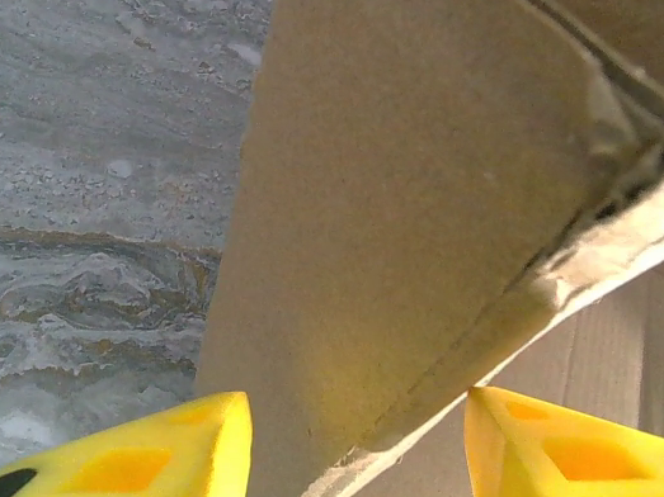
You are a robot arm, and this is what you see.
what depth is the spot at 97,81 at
Roughly 9.8 in from the viewpoint.

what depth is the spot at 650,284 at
Roughly 14.0 in from the viewpoint.

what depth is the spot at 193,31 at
Roughly 11.4 in from the viewpoint.

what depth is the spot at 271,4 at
Roughly 12.9 in from the viewpoint.

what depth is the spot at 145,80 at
Roughly 10.3 in from the viewpoint.

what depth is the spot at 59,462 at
Roughly 2.7 in from the viewpoint.

